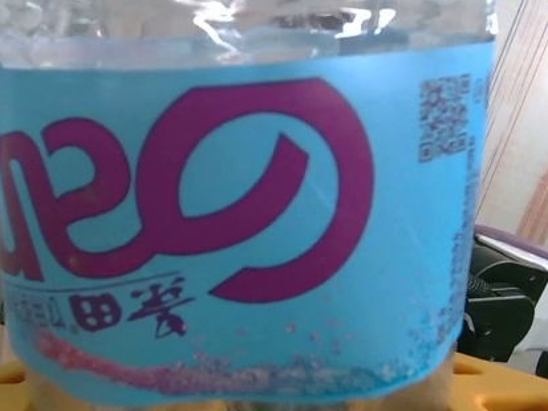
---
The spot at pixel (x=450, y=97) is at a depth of six centimetres.
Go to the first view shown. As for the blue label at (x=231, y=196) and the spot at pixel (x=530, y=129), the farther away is the spot at pixel (x=530, y=129).
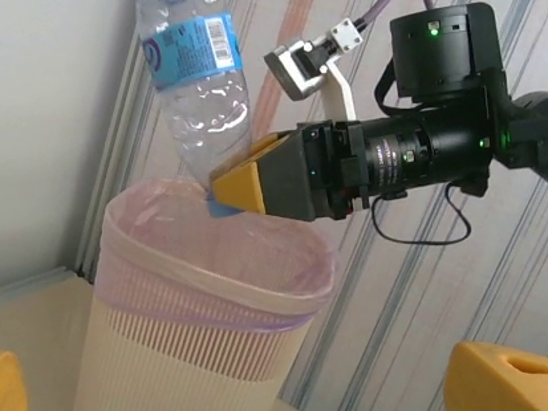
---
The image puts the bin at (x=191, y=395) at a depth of fifty centimetres.
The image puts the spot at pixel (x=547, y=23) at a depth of sixty-nine centimetres.
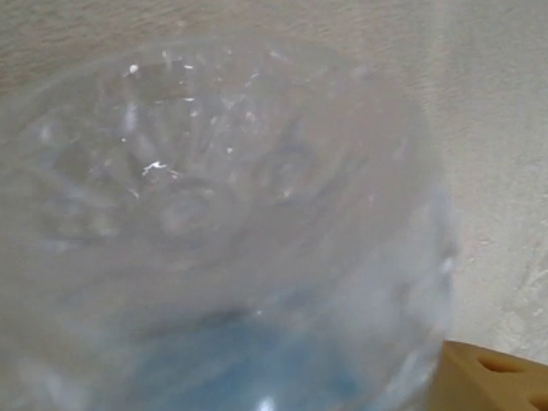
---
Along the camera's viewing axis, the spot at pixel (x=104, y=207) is nine centimetres out.
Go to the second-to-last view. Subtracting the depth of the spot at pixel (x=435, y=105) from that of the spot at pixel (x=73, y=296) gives fifty centimetres.
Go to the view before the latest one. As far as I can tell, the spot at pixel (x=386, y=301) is eighty-one centimetres from the camera.
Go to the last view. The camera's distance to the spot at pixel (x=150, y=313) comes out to eleven centimetres.
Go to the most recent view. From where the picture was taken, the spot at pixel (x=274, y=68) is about ten centimetres away.
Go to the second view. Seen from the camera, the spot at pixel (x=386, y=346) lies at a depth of eighty-two centimetres.
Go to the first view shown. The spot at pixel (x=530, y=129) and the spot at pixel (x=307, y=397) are seventy-five centimetres apart.
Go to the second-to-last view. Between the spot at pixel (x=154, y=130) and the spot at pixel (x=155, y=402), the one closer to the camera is the spot at pixel (x=155, y=402).
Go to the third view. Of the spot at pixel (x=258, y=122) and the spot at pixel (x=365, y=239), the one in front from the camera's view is the spot at pixel (x=258, y=122).
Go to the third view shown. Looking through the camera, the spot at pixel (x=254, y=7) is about nine centimetres away.
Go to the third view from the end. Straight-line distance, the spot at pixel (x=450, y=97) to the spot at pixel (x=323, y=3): two centimetres.
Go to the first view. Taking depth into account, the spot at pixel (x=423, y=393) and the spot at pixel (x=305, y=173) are three centimetres apart.
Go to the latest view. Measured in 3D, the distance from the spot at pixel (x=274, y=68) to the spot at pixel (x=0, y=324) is seven centimetres.
